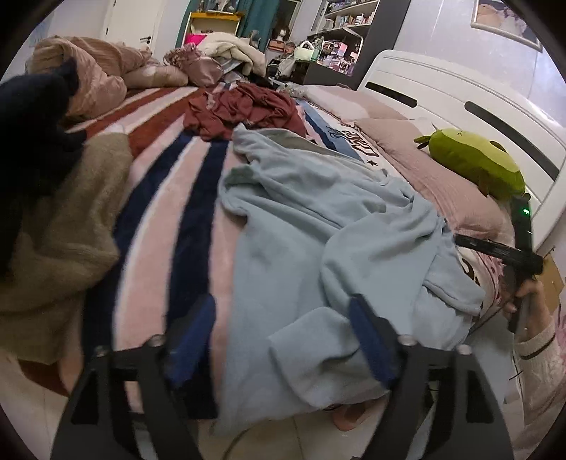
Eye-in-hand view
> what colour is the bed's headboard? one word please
white
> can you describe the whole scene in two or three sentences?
this is a cluttered bedroom with clothes and bedding piled on a striped bed, and a garment spread out near the edge. a gripper's two dark fingers show at the bottom, and a hand on the right is holding another gripper-like device. there are shelves full of stuff in the background.
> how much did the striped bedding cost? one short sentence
i can't tell its price from a photo.
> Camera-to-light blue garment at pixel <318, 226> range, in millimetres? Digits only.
220
